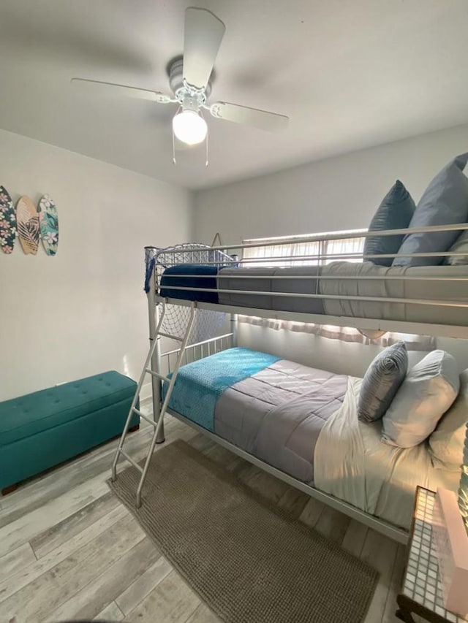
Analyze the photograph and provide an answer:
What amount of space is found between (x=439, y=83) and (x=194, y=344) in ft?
9.04

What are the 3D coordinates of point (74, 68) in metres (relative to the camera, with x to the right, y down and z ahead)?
(-0.91, -1.38, 1.44)

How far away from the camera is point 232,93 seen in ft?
5.36

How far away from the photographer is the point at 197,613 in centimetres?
120

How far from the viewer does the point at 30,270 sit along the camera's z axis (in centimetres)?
235

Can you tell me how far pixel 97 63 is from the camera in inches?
55.8

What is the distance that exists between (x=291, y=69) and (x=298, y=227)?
1469 mm

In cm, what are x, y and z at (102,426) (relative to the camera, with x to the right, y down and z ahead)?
(-117, 103, 226)

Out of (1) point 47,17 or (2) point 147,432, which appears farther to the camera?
(2) point 147,432

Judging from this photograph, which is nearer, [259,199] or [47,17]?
[47,17]

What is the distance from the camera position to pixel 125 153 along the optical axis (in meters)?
2.47

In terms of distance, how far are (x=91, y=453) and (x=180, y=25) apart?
9.72 ft

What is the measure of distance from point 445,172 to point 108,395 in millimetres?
2755

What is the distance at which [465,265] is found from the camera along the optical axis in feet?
2.96

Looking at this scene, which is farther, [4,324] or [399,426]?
[4,324]

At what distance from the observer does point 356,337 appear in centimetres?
253

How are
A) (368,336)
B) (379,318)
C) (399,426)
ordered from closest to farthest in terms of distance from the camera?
(379,318) → (399,426) → (368,336)

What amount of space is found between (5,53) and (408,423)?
2854 mm

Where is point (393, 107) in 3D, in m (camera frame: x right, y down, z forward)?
(1.08, -1.38, 1.72)

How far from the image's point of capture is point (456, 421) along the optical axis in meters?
1.22

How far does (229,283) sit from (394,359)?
110 centimetres

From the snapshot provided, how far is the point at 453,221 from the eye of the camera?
41.2 inches

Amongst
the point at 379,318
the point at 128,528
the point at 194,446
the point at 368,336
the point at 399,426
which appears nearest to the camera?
the point at 379,318
